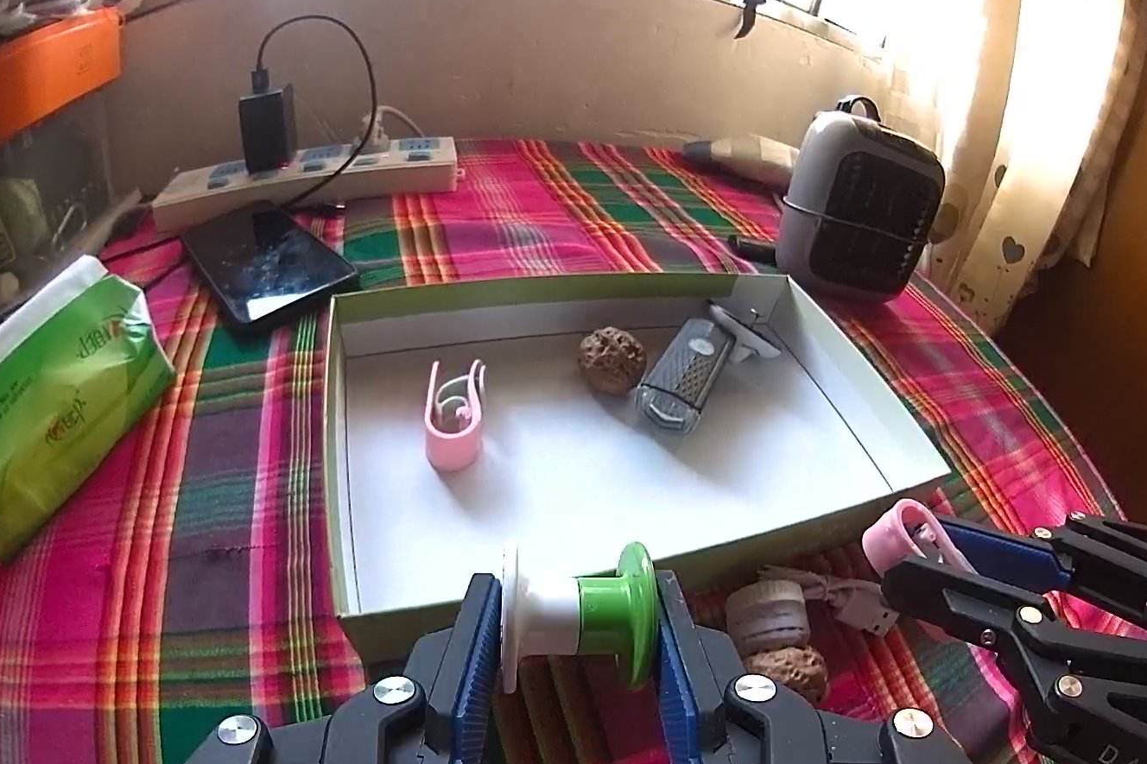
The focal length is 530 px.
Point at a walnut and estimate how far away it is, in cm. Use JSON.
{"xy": [611, 359], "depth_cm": 22.3}
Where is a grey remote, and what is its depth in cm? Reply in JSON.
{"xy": [681, 381], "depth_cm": 21.6}
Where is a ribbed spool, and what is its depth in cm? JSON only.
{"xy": [765, 615], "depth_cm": 15.3}
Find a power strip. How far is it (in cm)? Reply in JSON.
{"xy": [302, 178], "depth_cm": 32.1}
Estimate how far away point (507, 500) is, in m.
0.194
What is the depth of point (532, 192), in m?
0.387
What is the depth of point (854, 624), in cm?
17.0
